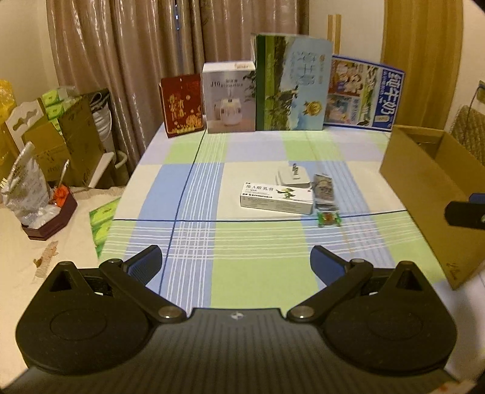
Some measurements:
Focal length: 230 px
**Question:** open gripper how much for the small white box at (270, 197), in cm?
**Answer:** 4.6

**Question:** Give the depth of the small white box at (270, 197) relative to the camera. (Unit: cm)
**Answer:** 37.9

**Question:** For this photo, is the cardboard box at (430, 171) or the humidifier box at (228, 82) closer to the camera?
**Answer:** cardboard box

